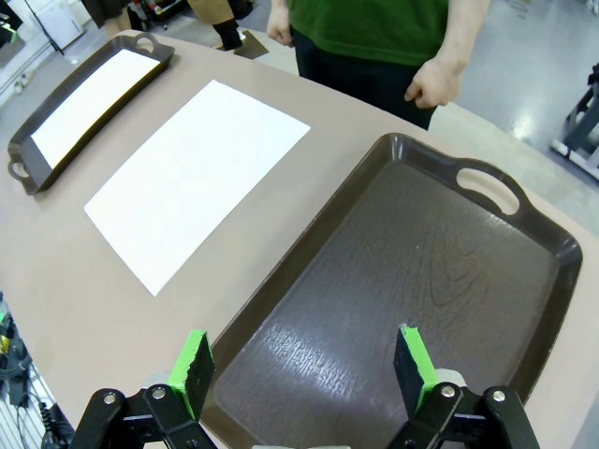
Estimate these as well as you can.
(1) Which one is closer up, the sheet at 198,173 or the surface at 546,181?
Solution: The sheet at 198,173.
(2) Which one is closer up, the surface at 357,32 or the surface at 554,411?
Solution: The surface at 554,411.
(3) Work out how far the surface at 546,181 is from the surface at 357,32. A rough figure will do.
Solution: Approx. 142 cm.
(4) please estimate depth for the surface at 145,289
A rough figure will do.
Solution: Approx. 38 cm.
(5) The surface at 582,273 — depth? A rough figure will do.
Solution: Approx. 31 cm.
(6) What distance is the surface at 261,333 from the camera at? A rough figure will do.
Solution: Approx. 33 cm.
